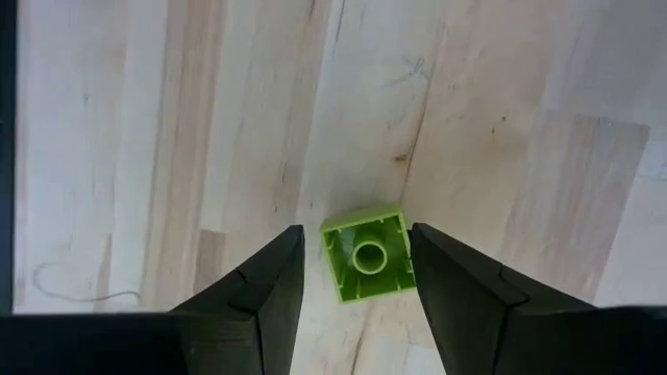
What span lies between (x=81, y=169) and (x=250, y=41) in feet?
0.338

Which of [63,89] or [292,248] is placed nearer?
[292,248]

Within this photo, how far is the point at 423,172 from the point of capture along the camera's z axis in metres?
0.145

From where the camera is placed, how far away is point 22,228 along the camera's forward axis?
0.172 meters

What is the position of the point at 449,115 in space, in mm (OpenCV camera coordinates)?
(48, -29, 140)

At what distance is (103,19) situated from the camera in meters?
0.150

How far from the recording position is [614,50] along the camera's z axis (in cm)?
13.0

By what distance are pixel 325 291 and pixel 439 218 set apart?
6.1 cm

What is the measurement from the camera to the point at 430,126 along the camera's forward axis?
5.59 inches

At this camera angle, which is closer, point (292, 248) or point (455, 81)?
point (292, 248)

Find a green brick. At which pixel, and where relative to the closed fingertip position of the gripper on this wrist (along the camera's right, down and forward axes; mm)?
(366, 268), offset (2, 13, 21)

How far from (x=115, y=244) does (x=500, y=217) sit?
18.1cm

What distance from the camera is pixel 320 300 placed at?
160 mm

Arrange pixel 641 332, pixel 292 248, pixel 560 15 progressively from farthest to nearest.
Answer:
pixel 560 15 > pixel 292 248 > pixel 641 332

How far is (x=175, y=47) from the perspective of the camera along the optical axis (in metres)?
0.148

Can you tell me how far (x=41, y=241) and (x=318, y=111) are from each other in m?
0.157

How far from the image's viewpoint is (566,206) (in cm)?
14.1

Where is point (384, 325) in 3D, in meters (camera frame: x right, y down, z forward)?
(0.024, 0.065, 0.158)
